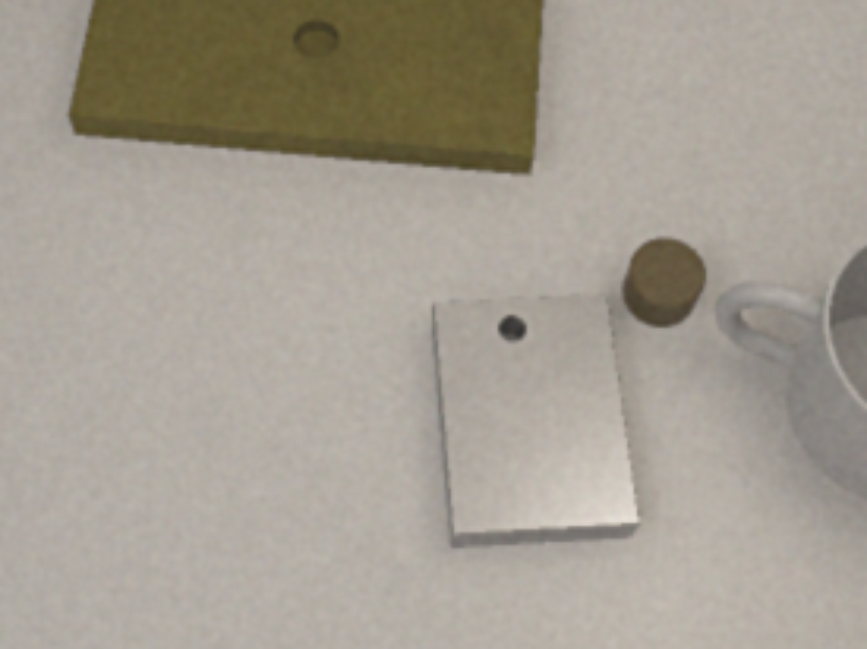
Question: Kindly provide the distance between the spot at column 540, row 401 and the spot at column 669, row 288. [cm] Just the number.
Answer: 7

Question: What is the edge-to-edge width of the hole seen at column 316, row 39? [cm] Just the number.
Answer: 2

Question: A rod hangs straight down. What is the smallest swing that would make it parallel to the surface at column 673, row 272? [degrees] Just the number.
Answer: 90

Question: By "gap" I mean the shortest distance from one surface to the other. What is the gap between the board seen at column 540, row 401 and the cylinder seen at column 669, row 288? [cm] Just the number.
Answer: 1

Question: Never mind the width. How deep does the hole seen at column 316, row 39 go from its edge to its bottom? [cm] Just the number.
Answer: 1

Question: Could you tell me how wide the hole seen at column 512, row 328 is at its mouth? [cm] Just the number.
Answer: 1

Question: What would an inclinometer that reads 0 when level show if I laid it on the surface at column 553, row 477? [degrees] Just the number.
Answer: 0

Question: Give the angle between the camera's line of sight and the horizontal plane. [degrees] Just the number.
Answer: 67

